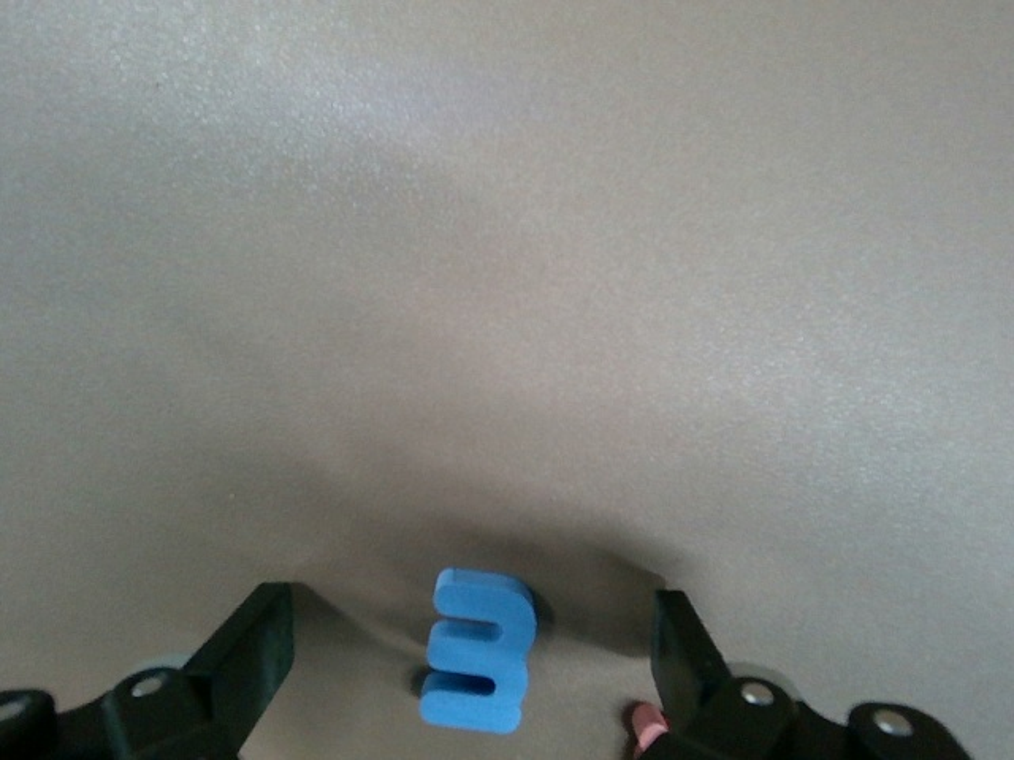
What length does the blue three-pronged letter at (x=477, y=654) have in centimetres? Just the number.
3.7
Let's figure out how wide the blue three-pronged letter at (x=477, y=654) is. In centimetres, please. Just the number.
2.3
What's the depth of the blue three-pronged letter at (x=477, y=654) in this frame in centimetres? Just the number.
14.0
